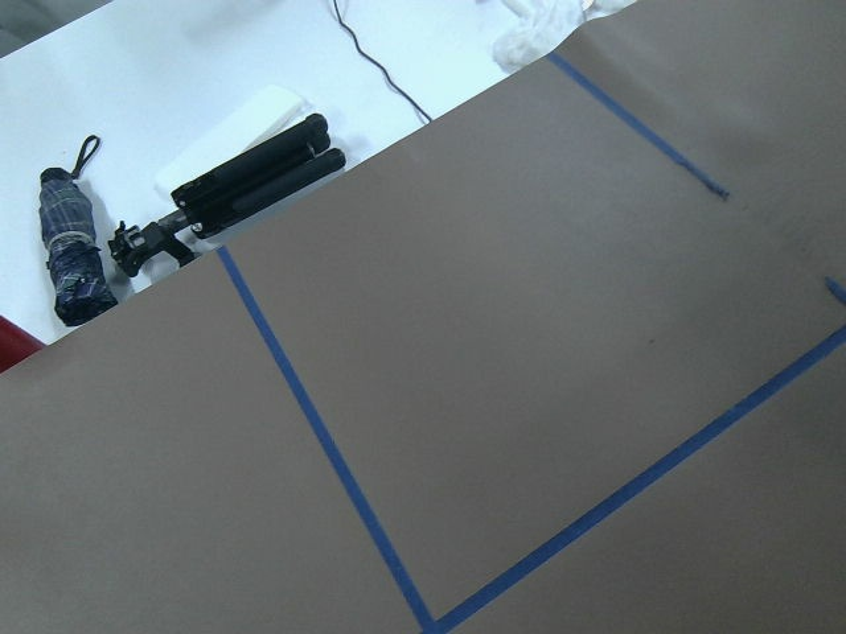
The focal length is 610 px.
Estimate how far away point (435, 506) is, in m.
0.460
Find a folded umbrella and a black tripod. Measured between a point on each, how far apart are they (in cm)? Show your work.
Folded umbrella: at (73, 258), depth ≈ 69.4 cm
Black tripod: at (245, 185), depth ≈ 70.3 cm
Gap across the image ≈ 20.9 cm
Depth gap = 70.3 − 69.4 = 0.9 cm
Straight-line distance = √(gap across the image² + depth gap²) = √(20.9² + 0.9²) = 20.9 cm
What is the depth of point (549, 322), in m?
0.515
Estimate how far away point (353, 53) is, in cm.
85.5
